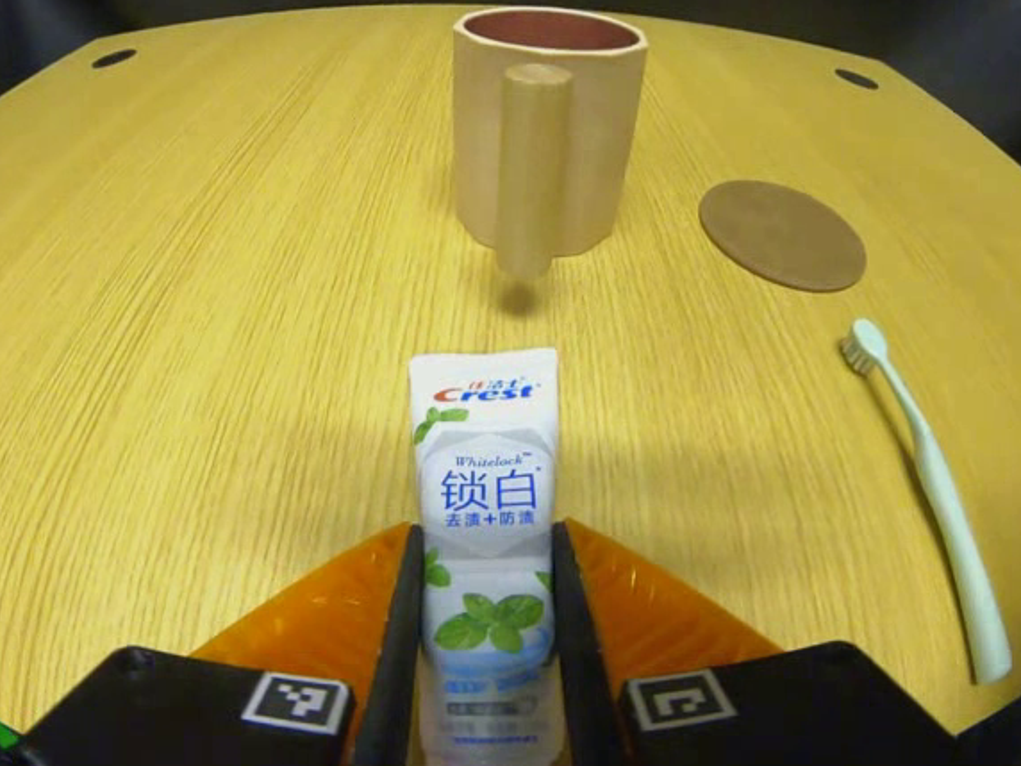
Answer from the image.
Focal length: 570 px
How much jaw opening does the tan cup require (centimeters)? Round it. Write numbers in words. Seven centimetres.
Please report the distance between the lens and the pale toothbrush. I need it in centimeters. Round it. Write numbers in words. Twenty centimetres.
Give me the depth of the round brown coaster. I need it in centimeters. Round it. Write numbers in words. Twenty-six centimetres.
